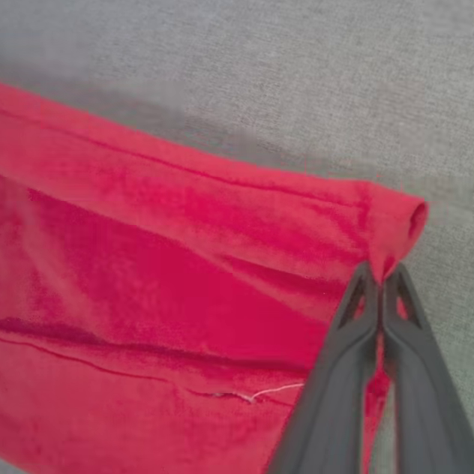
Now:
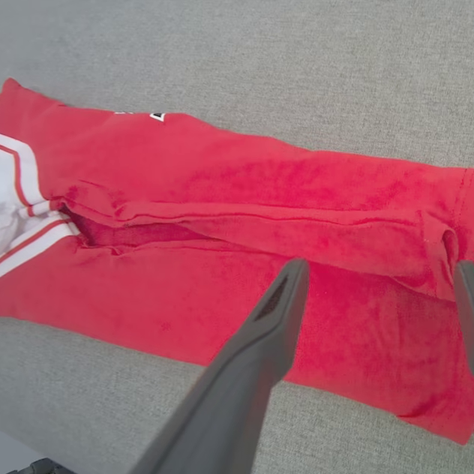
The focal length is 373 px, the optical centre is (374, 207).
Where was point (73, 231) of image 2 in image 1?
out of view
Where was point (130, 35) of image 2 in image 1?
[3, 13]
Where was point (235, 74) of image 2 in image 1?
[115, 95]
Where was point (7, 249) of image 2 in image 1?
out of view
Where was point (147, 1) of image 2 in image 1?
out of view
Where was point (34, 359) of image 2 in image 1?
out of view
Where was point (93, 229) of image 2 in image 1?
out of view
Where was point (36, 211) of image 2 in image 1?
out of view
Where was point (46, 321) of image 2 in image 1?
out of view
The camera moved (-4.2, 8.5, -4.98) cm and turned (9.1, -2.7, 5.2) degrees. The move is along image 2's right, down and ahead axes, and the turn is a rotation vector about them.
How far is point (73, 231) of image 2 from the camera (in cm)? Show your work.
Same point in image 1: out of view, so can't triangulate
Estimated depth ≈ 24.7 cm
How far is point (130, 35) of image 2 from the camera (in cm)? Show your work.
Same point in image 1: (3, 13)
Lens distortion: too large to triangulate
Estimated depth ≈ 33.8 cm
